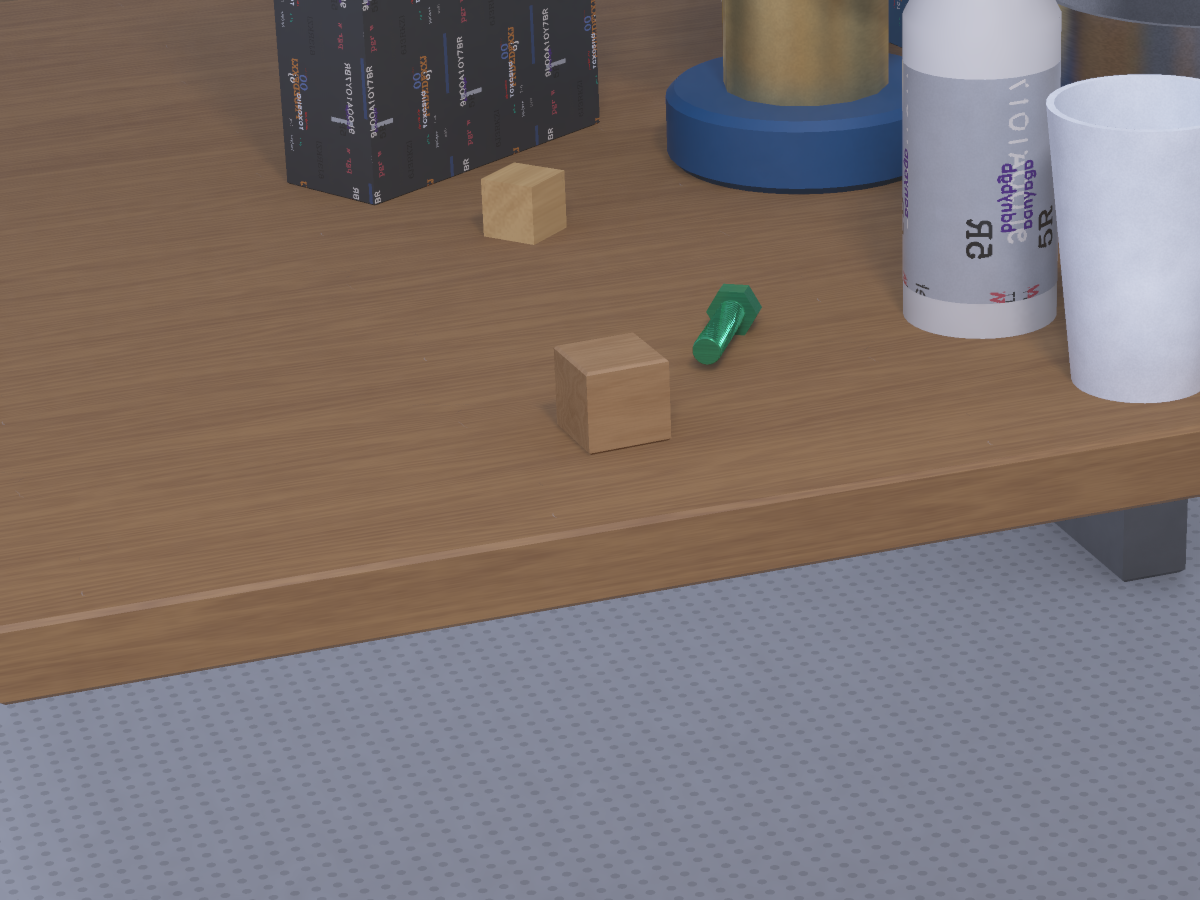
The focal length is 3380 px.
* **the cup located at (1129, 233) range from camera:** 1.3 m
* **the cube located at (612, 393) observed depth:** 1.3 m
* **measured depth of the bolt located at (726, 321):** 1.4 m
* **estimated depth of pixel (913, 188):** 1.4 m
